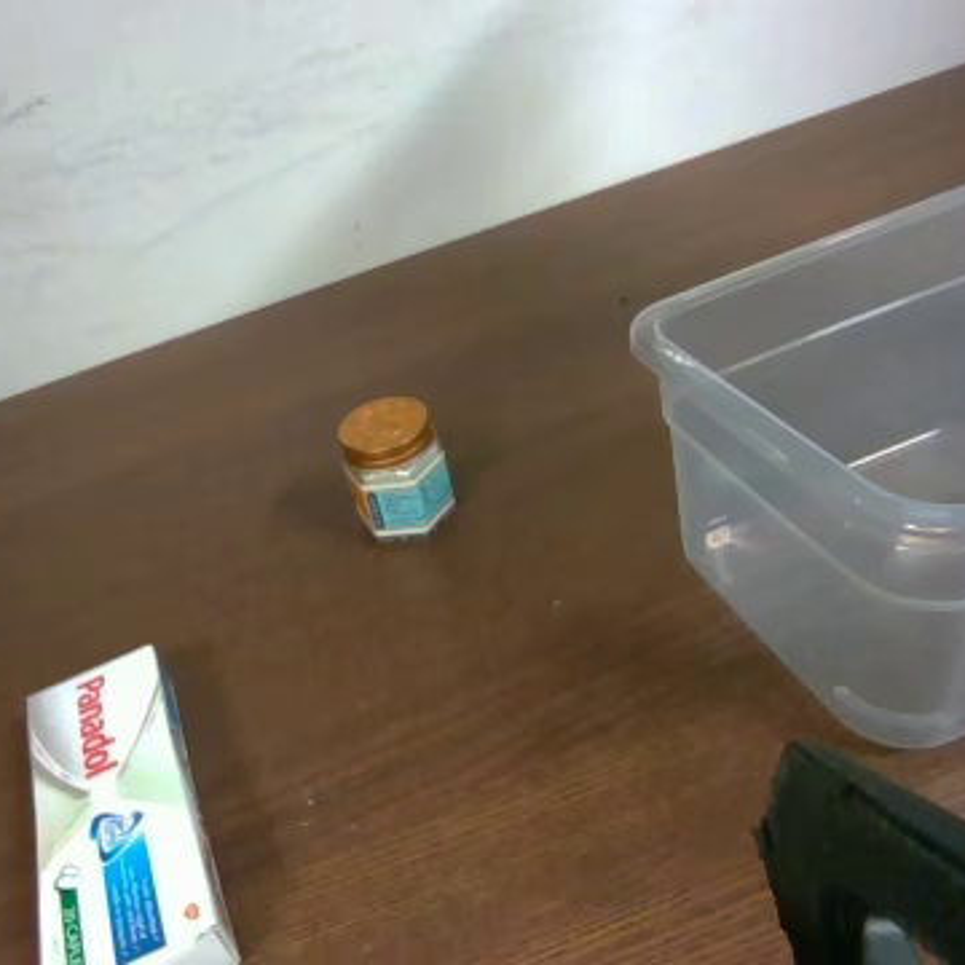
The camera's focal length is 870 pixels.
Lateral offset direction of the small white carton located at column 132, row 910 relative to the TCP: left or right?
left
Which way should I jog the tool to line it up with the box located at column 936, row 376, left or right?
right
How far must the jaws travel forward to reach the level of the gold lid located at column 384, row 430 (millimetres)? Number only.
270
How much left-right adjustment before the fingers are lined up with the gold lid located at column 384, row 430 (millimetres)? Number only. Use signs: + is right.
13
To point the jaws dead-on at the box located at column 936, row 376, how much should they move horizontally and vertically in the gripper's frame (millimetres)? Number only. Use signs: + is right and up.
(222, -35)
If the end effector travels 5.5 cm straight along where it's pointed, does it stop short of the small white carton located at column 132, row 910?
yep
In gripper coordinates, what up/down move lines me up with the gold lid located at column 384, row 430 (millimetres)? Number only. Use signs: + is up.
-69
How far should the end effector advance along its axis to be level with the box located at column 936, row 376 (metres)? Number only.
0.243
